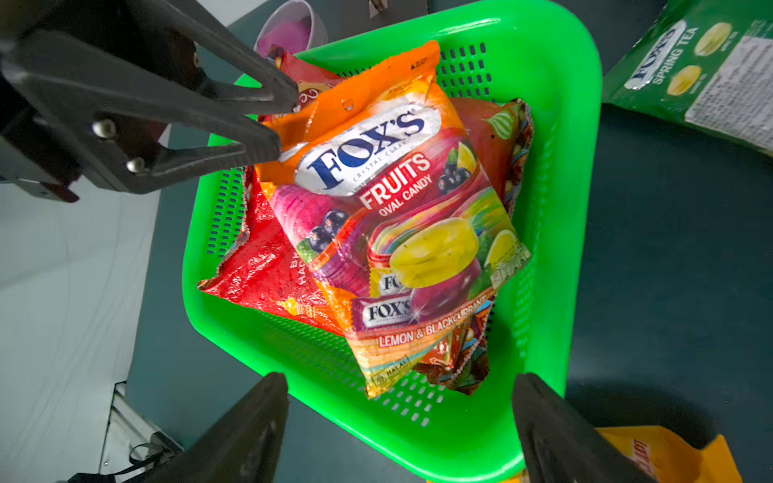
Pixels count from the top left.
> For the shortest reach from an image edge to the green basket seen at (519, 49), should the arm enter from the left or right edge?
right
> If only the left half of the picture were blacked out, would the green bag seen at (693, 76) be mostly blacked out too?
no
